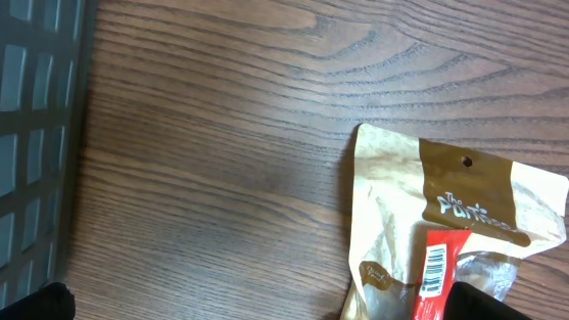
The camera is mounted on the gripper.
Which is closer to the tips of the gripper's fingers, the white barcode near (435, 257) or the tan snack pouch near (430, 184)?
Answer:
The white barcode
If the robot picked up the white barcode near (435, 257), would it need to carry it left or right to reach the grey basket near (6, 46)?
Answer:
Left
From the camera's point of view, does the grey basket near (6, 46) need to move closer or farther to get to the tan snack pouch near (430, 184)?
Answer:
Farther
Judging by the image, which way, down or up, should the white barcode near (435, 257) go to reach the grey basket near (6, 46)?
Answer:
Up
